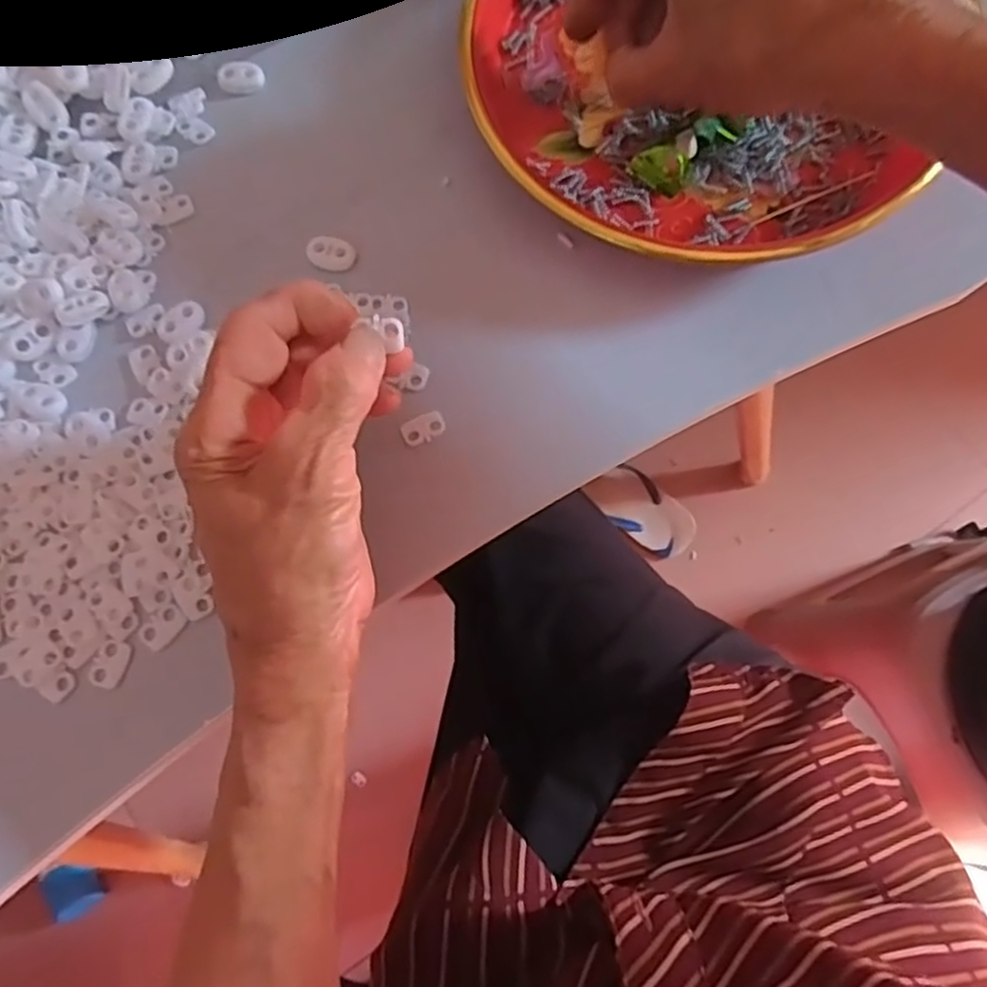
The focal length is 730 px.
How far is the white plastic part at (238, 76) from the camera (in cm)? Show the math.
Endpoints: (216, 78), (265, 78)
True size ≈ 2.4 cm
Size in pixels = 265 − 216 = 49 px
Depth = focal length × true size / size in pixels = 730 × 2.4 / 49 = 35.8 cm
